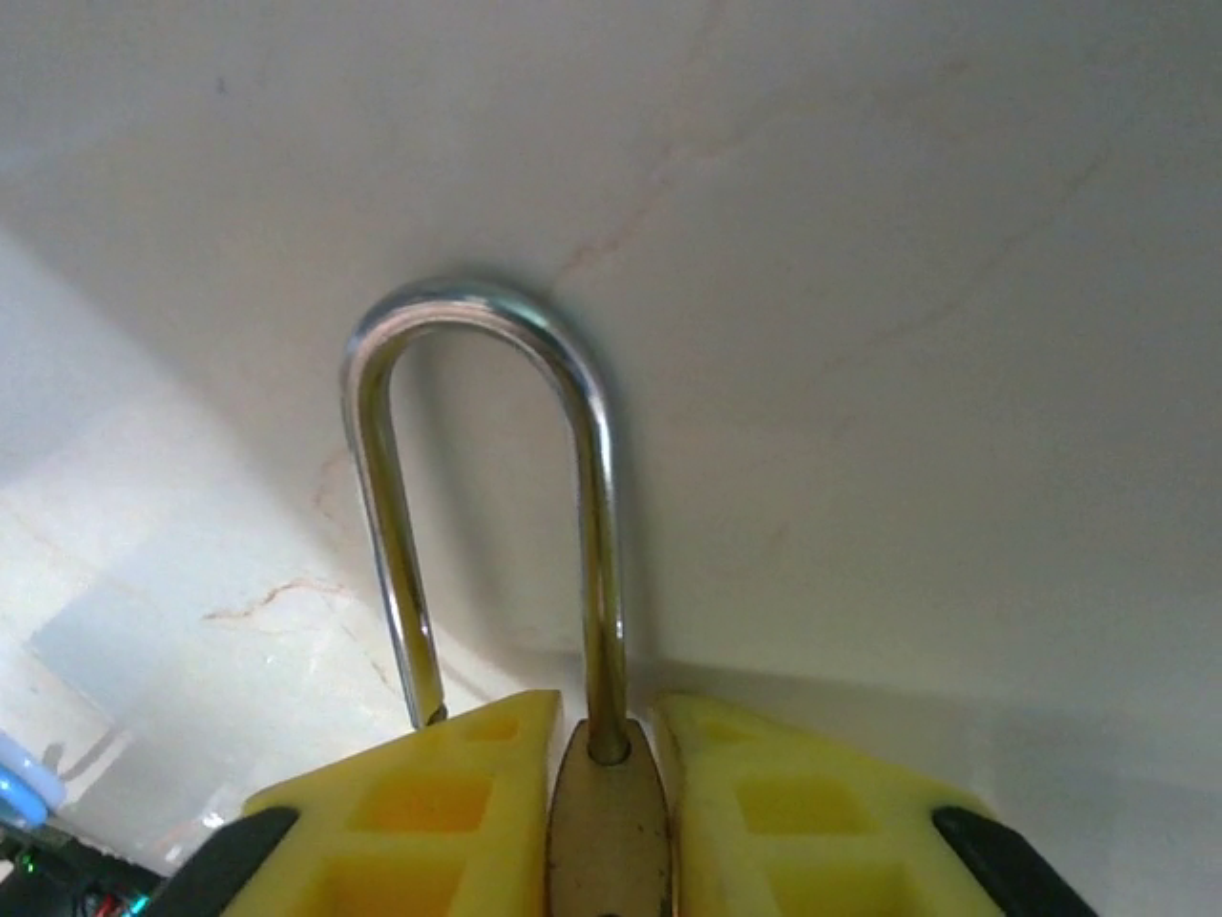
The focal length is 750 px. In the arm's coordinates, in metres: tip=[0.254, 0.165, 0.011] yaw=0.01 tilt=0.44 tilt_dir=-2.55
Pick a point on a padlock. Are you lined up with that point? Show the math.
Padlock: at (611, 841)
Going straight down, the gripper lands at: (623, 714)
Error right in the image ≈ 0.006 m
Error up in the image ≈ 0.010 m (measured in the arm's xy plane; from this camera angle, the point appears below the landing spot)
Image right, in the arm's axes = (cos(yaw), sin(yaw)) = (cos(0.01), sin(0.01)) = (1.000, 0.010)
Image up, in the arm's axes = (-sin(yaw), cos(yaw)) = (-0.010, 1.000)
Move = error right × image right + error up × image up = 0.006 × (1.000, 0.010) + 0.010 × (-0.010, 1.000) = (0.006, 0.010) m
Goal = tip + move = (0.254, 0.165) + (0.006, 0.010) = (0.260, 0.175) m
Distance to move = √(0.006² + 0.010²) = 0.012 m
Lined up (within 0.02 m)? 0.012 < 0.02, so yes
